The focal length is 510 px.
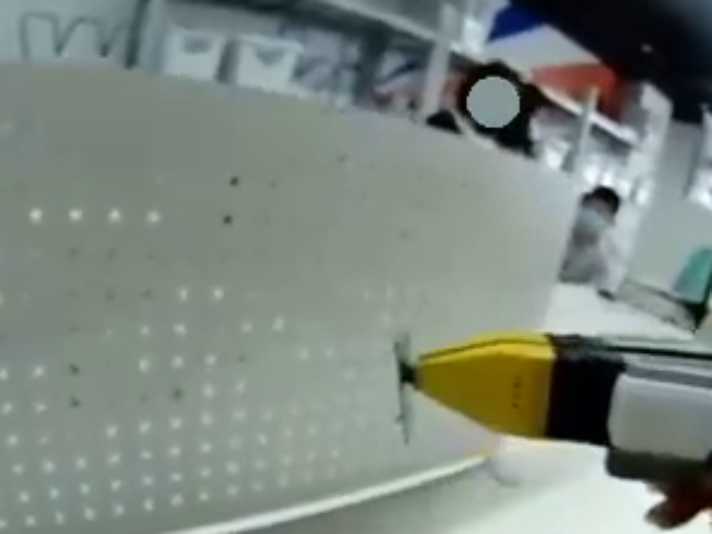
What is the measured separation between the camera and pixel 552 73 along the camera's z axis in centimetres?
399.7

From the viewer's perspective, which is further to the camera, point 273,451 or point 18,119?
point 273,451

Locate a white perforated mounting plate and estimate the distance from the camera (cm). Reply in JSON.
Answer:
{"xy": [147, 306], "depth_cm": 32.3}

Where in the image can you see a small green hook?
(405, 383)

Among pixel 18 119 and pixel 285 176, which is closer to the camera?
pixel 18 119

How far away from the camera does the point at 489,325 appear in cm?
52.8

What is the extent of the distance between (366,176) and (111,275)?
0.649 ft

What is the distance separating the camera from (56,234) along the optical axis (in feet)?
0.902

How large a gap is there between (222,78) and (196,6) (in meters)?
0.654

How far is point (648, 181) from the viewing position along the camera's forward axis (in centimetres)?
466.2

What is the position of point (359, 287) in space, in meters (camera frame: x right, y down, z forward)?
(0.003, 0.017, 0.416)

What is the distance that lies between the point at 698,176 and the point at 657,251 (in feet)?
11.057

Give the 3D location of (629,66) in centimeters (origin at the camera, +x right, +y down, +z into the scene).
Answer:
(251.9, -201.2, 412.6)

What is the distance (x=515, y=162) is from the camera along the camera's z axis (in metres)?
0.475

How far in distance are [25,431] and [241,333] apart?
179 millimetres

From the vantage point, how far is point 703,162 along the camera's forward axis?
71.67 inches

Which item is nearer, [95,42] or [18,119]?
[18,119]

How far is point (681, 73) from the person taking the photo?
3882mm

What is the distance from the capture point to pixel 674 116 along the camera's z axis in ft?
15.285
